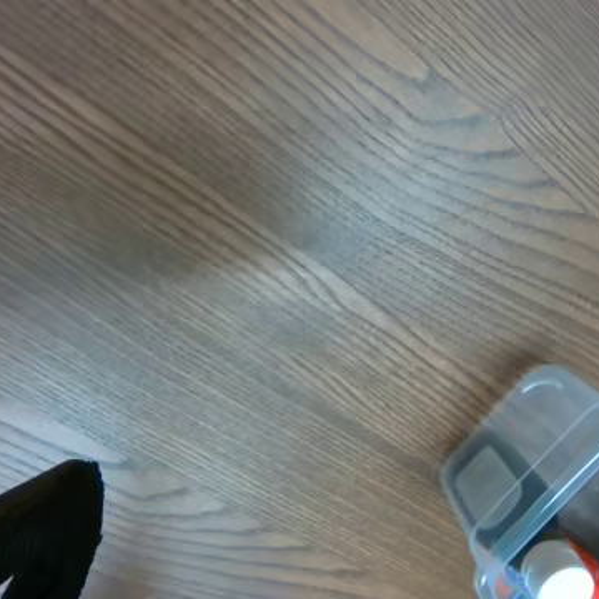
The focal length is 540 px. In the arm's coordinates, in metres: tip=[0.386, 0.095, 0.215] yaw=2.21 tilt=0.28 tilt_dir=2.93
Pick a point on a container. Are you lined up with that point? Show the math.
Container: at (534, 475)
Spot straight below the gripper: (274, 256)
Offset right in the image ≈ 0.131 m
Offset up in the image ≈ -0.109 m
Image right, in the arm's axes = (cos(yaw), sin(yaw)) = (cos(2.21), sin(2.21)) = (-0.597, 0.803)
Image up, in the arm's axes = (-sin(yaw), cos(yaw)) = (-0.803, -0.597)
Move = offset right · image right + offset up · image up = 0.131 · (-0.597, 0.803) + (-0.109) · (-0.803, -0.597) = (0.009, 0.170) m
Goal = tip + move = (0.386, 0.095) + (0.009, 0.170) = (0.395, 0.265) m
Length of the move = √(0.009² + 0.170²) = 0.170 m
Lined up (within 0.02 m)? 0.170 ≥ 0.02, so no
